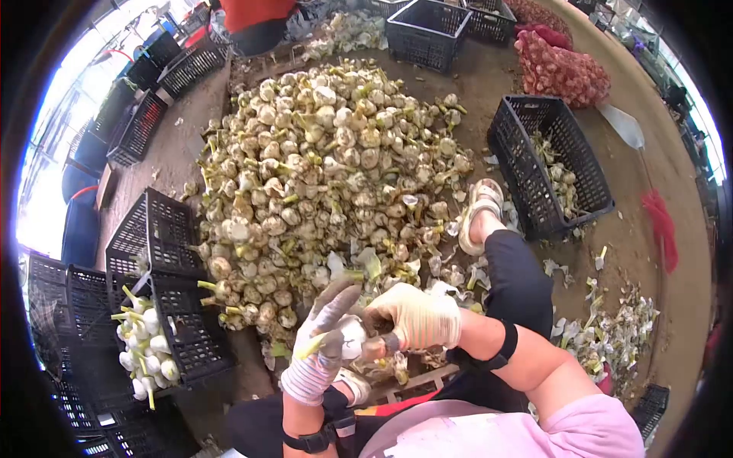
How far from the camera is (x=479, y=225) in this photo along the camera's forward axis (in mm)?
595

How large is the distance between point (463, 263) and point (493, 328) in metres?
0.45

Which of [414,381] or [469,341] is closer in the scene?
[469,341]

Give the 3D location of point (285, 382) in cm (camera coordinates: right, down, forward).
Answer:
(-10.8, 17.3, 23.0)

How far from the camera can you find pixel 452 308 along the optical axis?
24.8cm

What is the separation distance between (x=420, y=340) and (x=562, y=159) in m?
0.87

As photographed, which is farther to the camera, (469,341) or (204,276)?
(204,276)

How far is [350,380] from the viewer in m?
0.56

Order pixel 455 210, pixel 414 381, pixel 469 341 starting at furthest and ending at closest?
pixel 455 210
pixel 414 381
pixel 469 341

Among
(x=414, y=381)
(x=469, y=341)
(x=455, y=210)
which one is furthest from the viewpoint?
(x=455, y=210)

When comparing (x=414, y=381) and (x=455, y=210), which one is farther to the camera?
(x=455, y=210)

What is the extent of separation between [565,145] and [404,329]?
89.0 centimetres

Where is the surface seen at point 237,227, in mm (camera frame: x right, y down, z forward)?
(-335, -27, 506)

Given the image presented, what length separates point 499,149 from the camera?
697 millimetres

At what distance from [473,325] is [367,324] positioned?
125mm

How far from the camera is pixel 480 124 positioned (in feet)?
2.59

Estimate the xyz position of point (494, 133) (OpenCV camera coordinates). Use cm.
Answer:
(42.2, -37.0, 68.8)

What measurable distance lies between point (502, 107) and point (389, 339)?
0.73 metres

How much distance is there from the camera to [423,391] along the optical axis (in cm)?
57.7

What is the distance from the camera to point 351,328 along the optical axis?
0.26 metres

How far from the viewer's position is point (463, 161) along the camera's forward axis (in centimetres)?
67.6

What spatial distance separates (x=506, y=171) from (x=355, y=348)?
2.470ft

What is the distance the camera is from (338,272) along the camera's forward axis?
24.70 inches
